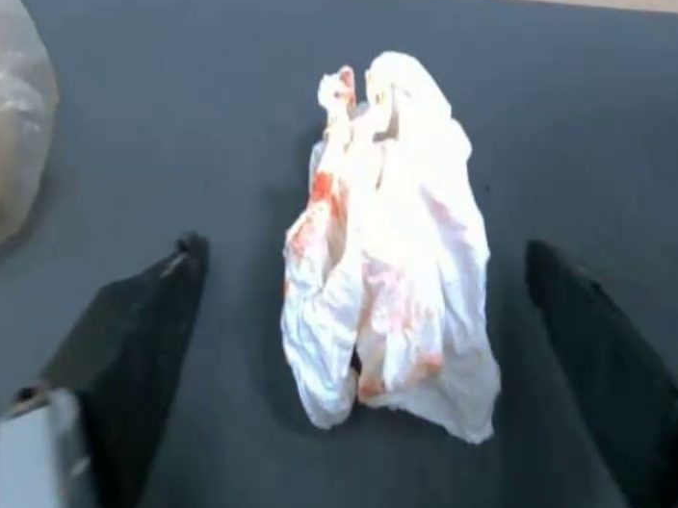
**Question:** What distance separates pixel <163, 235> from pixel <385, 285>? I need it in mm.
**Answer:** 64 mm

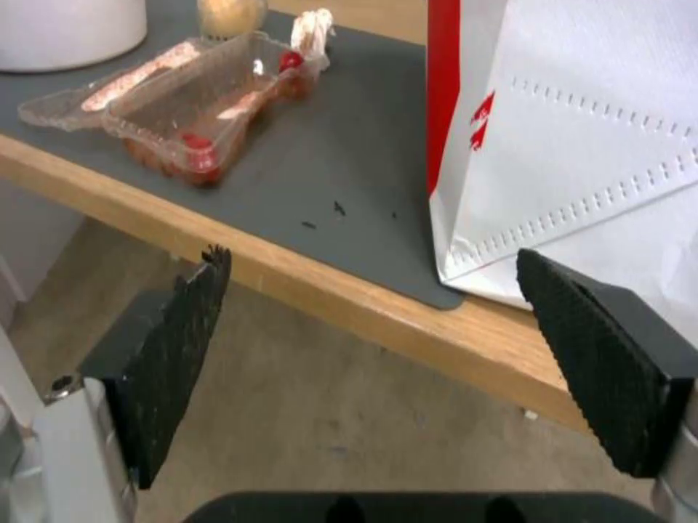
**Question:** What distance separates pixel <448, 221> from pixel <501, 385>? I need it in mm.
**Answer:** 80 mm

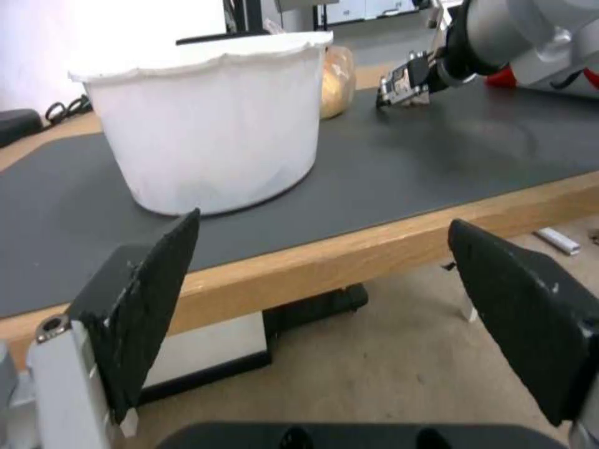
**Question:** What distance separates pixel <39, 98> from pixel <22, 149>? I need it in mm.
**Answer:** 361 mm

